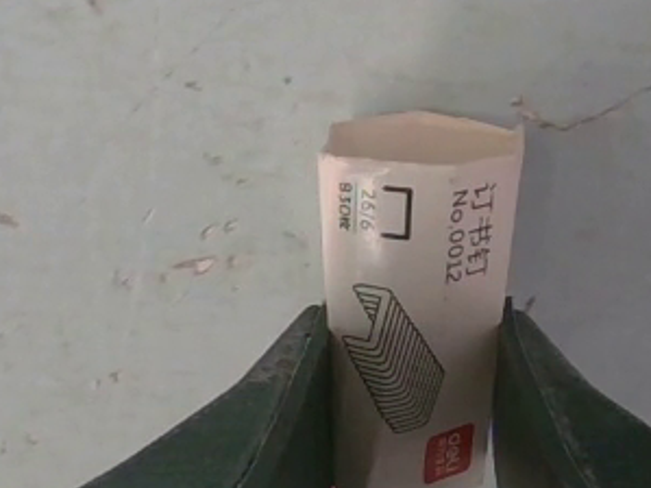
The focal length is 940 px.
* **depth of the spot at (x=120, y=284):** 0.151m
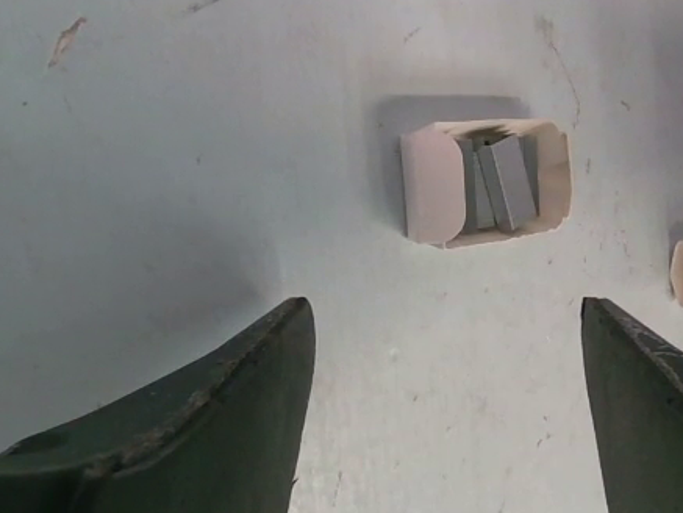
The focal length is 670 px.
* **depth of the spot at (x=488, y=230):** 0.196m
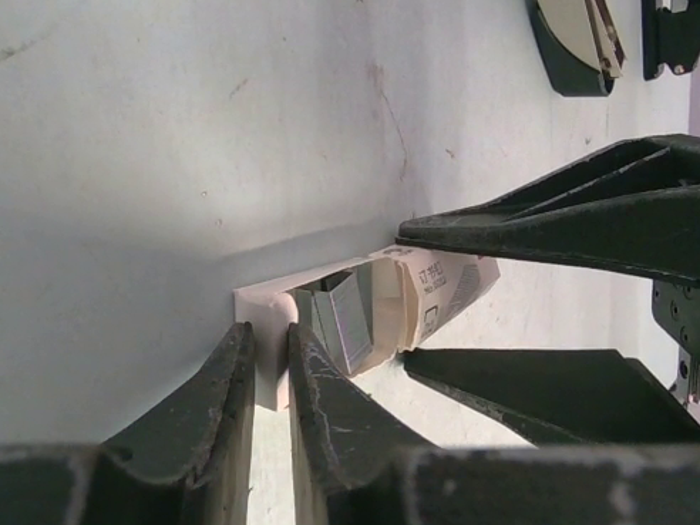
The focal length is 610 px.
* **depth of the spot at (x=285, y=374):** 0.152m
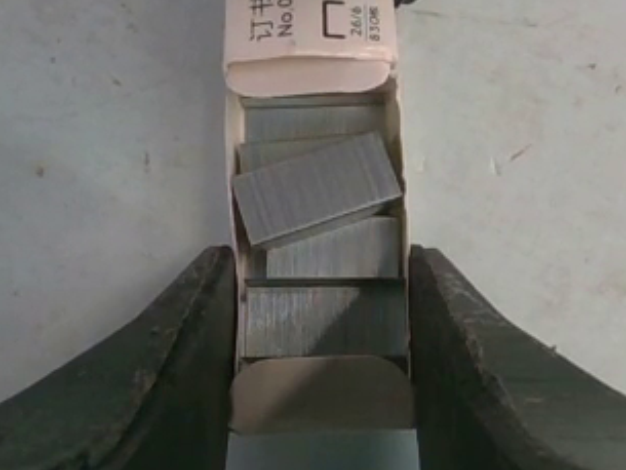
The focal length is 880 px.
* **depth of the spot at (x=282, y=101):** 0.150m
